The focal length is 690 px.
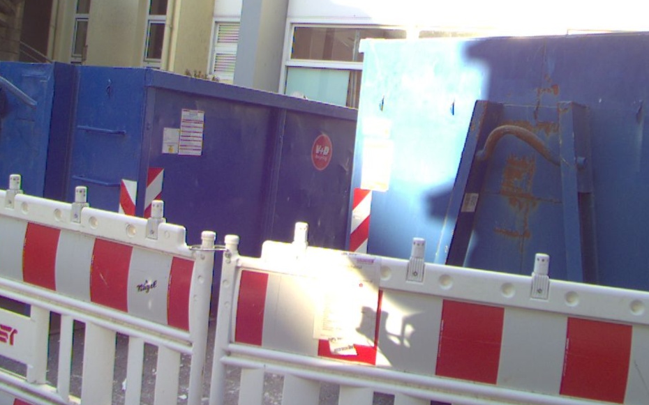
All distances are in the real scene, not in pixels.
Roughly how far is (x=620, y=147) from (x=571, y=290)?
0.70 metres

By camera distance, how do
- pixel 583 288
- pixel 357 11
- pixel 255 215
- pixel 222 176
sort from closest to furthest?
1. pixel 583 288
2. pixel 222 176
3. pixel 255 215
4. pixel 357 11

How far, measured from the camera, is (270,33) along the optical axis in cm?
1149

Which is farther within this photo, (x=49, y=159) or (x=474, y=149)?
(x=49, y=159)

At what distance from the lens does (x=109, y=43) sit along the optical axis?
41.0ft

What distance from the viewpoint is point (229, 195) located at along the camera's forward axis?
4.86 m

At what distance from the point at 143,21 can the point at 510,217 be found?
33.5 ft

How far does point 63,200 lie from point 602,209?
3.28 meters

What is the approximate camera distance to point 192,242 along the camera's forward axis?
15.3 feet

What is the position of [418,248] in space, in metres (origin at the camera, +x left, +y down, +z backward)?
(-0.54, 0.25, -3.99)

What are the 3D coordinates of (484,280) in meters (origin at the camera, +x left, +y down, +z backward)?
(-0.85, 0.40, -3.70)

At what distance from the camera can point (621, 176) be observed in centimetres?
325

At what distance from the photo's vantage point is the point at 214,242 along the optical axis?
15.8 ft

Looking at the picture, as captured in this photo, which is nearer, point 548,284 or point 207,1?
point 548,284

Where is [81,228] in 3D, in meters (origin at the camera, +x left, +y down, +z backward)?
(1.55, 0.16, -4.38)

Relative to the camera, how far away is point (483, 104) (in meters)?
3.52

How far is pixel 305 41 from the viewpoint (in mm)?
12484

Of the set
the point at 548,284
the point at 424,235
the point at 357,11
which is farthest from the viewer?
the point at 357,11

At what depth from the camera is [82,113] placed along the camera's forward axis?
441 cm

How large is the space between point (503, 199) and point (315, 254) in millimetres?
2481

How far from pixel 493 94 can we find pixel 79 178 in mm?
2659

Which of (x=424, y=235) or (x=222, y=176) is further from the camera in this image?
(x=222, y=176)

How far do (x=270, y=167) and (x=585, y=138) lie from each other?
8.19 ft
